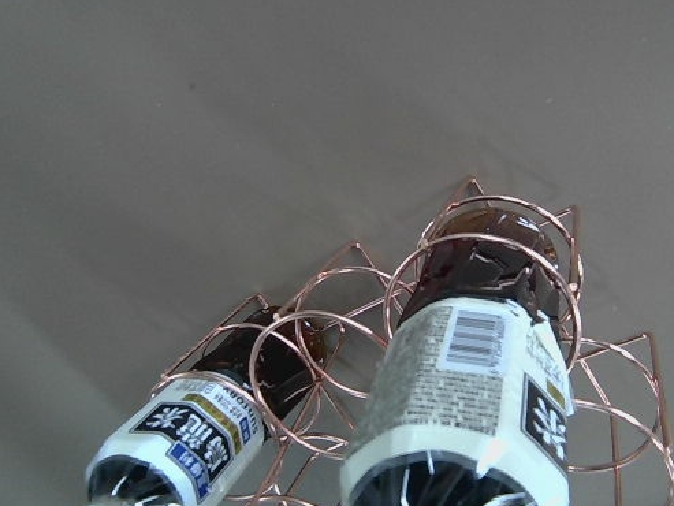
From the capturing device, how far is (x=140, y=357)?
1.644 feet

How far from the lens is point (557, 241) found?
0.37 m

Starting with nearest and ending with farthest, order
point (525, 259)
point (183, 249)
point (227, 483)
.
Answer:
point (525, 259) → point (227, 483) → point (183, 249)

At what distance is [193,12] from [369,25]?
9.8 cm

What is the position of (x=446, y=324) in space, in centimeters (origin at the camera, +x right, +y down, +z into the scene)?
(3.7, 2.5, 21.5)

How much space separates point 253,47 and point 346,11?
57 mm

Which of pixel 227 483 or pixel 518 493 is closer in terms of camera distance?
pixel 518 493

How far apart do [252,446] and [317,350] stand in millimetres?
116

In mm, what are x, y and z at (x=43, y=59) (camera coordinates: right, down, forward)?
(-175, -115, 385)

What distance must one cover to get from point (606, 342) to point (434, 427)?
280 millimetres

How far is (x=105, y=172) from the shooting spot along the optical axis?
16.43 inches

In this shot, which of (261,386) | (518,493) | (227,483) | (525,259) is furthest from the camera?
(261,386)

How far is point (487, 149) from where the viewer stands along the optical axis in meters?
0.35

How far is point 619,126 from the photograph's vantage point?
0.33m

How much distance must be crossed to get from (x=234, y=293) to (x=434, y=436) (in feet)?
0.99

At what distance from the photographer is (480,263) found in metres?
0.26

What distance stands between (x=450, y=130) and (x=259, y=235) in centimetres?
14.4

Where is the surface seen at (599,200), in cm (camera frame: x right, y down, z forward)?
(14.9, -3.0, 35.1)

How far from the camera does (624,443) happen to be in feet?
1.45

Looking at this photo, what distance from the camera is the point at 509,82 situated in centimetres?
32.9

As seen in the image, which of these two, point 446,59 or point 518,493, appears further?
point 446,59

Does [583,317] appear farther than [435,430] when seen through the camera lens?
Yes

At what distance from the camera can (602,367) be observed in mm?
410
